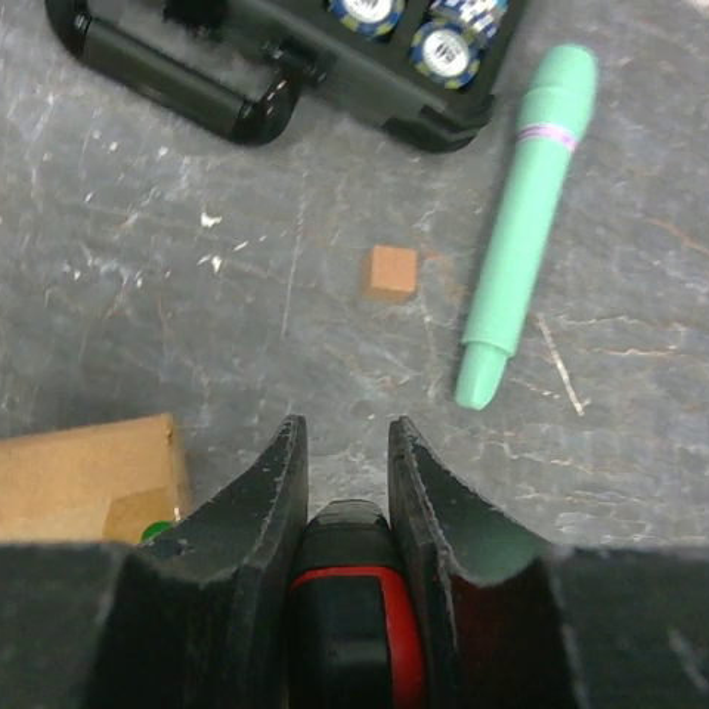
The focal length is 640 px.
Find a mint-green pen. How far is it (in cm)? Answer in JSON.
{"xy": [519, 222], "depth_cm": 37.7}
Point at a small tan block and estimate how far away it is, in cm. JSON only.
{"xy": [390, 273], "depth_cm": 35.6}
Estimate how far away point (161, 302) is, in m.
0.34
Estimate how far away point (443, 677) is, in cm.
7.4
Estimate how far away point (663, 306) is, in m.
0.43
